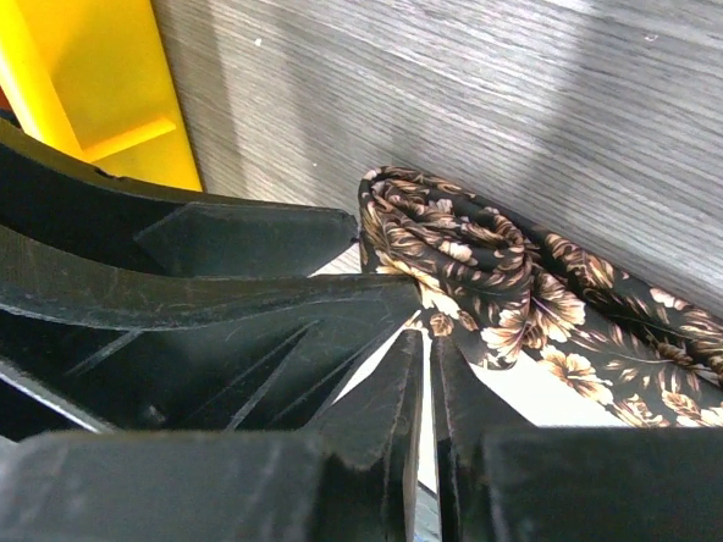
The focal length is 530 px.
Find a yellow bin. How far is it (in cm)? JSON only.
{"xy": [66, 32], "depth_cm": 17.6}
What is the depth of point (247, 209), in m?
0.169
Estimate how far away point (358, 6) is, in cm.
14.5
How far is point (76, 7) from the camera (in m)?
0.176
